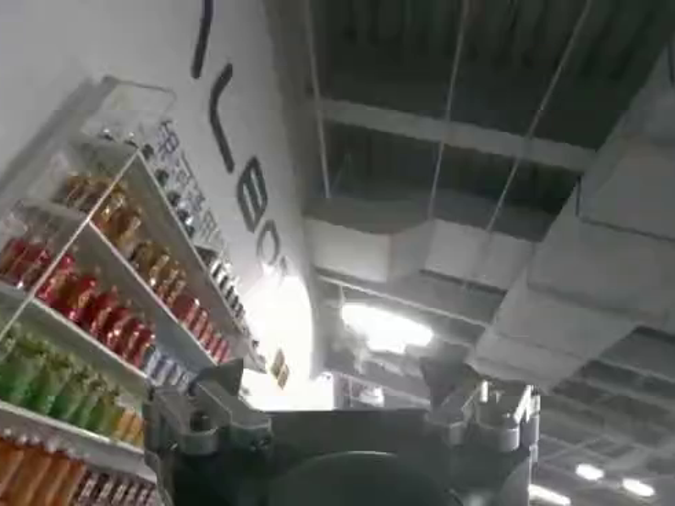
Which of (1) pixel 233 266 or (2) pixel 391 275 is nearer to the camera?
(1) pixel 233 266

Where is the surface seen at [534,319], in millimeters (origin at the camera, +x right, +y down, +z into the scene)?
(2031, 693, 4799)

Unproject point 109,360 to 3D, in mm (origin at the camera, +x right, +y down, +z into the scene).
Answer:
(-1053, 497, 2028)

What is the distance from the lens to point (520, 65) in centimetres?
350.9

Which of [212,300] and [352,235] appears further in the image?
[352,235]

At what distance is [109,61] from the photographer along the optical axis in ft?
6.044

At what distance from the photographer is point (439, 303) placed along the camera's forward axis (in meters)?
5.867

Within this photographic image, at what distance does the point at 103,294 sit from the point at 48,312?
48.5 centimetres

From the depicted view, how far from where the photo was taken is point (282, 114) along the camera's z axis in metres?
3.702

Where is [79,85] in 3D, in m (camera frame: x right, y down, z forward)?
(-1.012, -0.652, 1.730)

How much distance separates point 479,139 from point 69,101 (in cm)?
280.5

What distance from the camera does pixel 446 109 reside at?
3.543 metres

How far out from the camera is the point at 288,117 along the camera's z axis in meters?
3.845

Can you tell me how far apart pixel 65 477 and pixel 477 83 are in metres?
3.640

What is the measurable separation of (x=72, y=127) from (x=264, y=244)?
2.493 metres

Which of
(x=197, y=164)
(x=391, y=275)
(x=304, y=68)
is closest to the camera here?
(x=197, y=164)

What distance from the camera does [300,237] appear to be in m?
5.112

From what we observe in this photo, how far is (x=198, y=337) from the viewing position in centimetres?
294.1

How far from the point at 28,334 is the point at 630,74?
3.863 m

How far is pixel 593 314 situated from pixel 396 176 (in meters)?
2.317

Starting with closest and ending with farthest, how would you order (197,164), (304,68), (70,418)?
(70,418) → (197,164) → (304,68)

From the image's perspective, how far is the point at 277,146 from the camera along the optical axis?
12.437 feet

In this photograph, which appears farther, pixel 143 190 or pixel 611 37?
pixel 611 37
